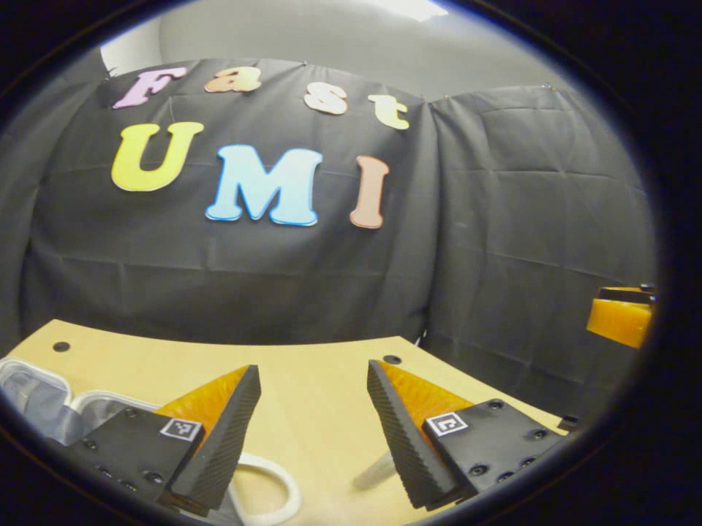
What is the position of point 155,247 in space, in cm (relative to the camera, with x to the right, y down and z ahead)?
(-65.9, -6.6, 58.1)

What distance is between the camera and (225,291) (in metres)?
0.716

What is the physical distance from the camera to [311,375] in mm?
497

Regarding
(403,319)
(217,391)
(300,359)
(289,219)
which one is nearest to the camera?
(217,391)

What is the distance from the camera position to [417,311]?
1.021 m

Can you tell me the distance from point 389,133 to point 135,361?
129.6 cm

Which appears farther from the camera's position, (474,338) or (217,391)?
(474,338)

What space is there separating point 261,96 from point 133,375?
45.62 inches

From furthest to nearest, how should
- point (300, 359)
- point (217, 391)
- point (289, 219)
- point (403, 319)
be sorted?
point (403, 319), point (289, 219), point (300, 359), point (217, 391)

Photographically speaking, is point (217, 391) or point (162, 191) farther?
point (162, 191)

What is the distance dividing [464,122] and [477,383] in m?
1.157

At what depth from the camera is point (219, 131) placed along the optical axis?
63.0 cm

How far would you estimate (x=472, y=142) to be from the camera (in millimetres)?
794

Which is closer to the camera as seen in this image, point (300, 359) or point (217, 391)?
point (217, 391)

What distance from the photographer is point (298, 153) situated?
775 mm

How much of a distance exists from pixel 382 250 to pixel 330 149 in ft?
1.709

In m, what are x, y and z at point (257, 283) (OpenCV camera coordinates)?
(-0.331, 0.082, 0.768)

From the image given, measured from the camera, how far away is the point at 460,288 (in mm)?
842

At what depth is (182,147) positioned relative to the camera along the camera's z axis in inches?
22.73

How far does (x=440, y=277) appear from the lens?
3.023ft

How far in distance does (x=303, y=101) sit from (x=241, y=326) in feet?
3.535

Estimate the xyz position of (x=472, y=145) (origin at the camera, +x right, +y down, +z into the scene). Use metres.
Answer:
(0.568, -0.574, 0.796)

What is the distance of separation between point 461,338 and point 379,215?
26.34 inches
